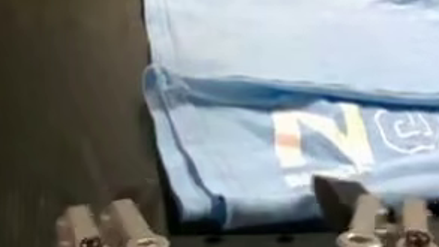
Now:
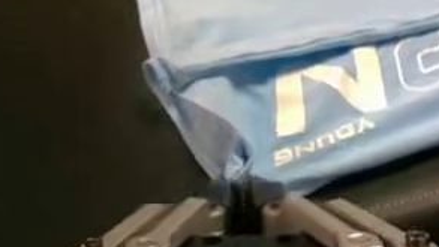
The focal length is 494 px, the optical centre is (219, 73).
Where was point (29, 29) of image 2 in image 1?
out of view
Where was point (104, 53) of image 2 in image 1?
out of view
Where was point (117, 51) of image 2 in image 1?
out of view
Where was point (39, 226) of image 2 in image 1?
out of view
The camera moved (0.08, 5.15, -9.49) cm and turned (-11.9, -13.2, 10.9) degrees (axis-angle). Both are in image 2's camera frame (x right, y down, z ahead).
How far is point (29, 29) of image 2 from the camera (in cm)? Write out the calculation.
Same point in image 1: out of view, so can't triangulate
Estimated depth ≈ 35.0 cm
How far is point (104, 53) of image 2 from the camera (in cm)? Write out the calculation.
Same point in image 1: out of view, so can't triangulate
Estimated depth ≈ 32.4 cm
